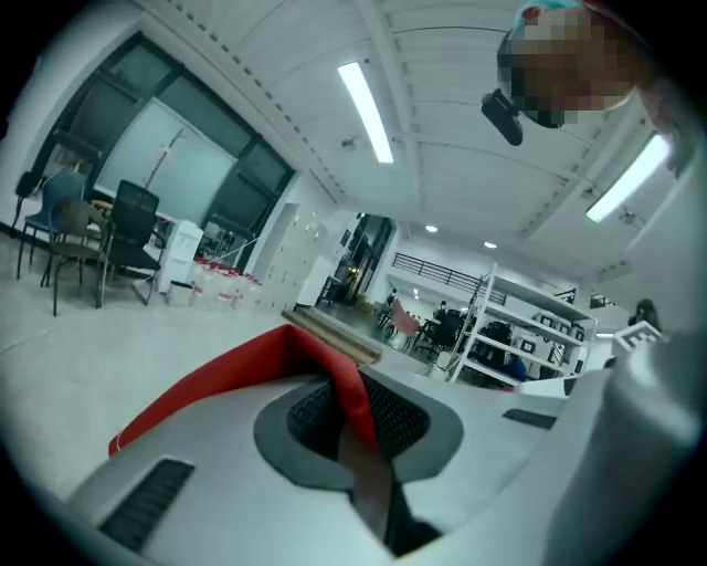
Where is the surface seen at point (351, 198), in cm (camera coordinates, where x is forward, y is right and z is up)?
(370.4, 3.3, 197.2)

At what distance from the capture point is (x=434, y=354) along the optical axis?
338.7cm

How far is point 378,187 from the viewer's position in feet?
9.796

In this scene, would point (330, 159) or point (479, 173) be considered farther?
point (330, 159)

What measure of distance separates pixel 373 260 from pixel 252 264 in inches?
170.15

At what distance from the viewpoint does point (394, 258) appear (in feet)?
21.459

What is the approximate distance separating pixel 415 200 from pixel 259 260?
2873mm

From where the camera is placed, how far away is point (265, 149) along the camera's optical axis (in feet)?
7.562

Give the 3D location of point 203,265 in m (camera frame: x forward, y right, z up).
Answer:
(1.658, -1.810, 0.191)

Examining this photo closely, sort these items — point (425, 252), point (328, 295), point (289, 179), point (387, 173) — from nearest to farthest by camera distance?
point (387, 173) → point (289, 179) → point (328, 295) → point (425, 252)

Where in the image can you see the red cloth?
(221, 375)

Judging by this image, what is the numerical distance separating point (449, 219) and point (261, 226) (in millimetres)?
3500

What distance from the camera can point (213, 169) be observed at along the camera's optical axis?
5.853ft

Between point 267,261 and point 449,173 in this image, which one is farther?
point 267,261

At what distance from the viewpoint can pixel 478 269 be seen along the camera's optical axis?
531.7 centimetres

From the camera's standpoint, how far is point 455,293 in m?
5.482

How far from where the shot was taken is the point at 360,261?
18.763 ft

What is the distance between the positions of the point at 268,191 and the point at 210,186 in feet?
3.377
